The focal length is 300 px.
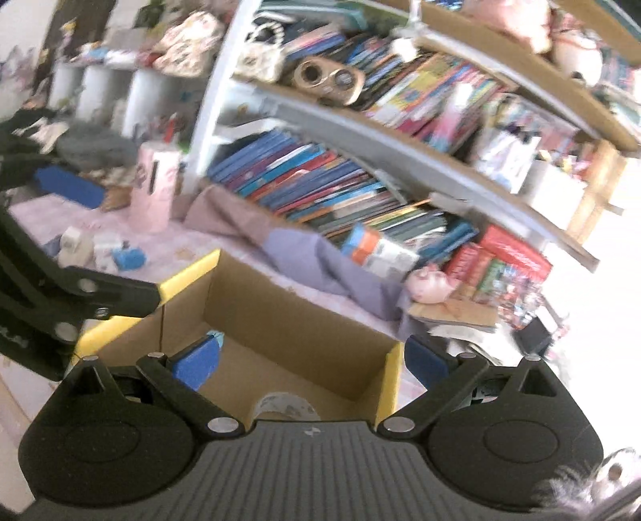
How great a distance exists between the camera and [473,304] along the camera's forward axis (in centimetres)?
55.9

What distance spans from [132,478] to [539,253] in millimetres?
779

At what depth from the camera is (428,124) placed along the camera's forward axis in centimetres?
53.4

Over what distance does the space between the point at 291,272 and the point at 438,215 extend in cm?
33.5

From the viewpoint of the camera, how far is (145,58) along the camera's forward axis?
66.8 cm

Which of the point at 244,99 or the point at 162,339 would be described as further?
the point at 244,99

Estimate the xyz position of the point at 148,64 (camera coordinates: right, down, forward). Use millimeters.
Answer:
(-501, -625, 664)

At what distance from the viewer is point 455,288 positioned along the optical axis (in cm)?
56.7

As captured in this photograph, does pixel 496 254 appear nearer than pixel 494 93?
No

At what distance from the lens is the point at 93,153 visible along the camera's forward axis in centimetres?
58.4

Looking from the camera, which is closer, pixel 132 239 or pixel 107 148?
pixel 132 239

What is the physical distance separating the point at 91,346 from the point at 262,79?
1.958 ft

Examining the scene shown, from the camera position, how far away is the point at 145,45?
0.668m

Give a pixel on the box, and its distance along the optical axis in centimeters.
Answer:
(395,373), 26.7 centimeters

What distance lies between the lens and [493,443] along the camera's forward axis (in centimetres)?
4.4

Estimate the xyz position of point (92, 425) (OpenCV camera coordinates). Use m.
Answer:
(-0.046, 0.034, 0.044)

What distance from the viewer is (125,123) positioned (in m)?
0.771

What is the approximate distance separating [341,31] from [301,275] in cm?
54.7

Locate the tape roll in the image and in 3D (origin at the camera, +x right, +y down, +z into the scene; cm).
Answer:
[285,403], at (-2.7, 14.3, 29.1)
